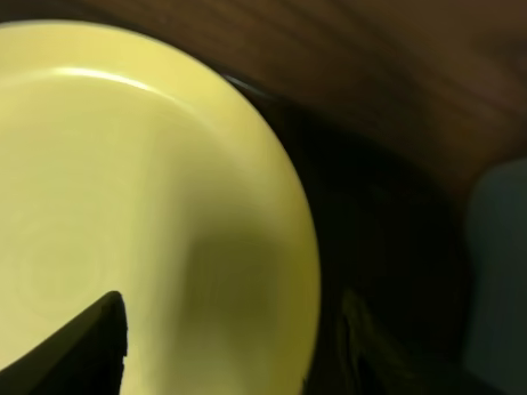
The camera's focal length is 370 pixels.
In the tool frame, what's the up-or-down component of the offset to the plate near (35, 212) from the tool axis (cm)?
Up: 0.3 centimeters.
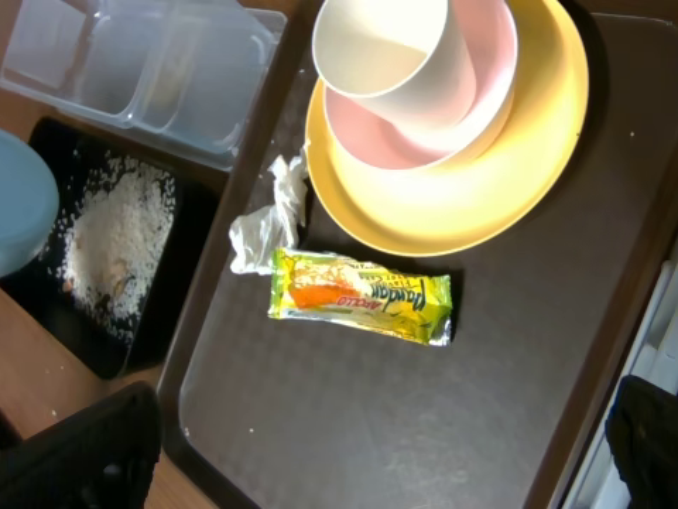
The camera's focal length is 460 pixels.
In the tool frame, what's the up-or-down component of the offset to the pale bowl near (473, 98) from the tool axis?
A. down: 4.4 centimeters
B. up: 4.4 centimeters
B
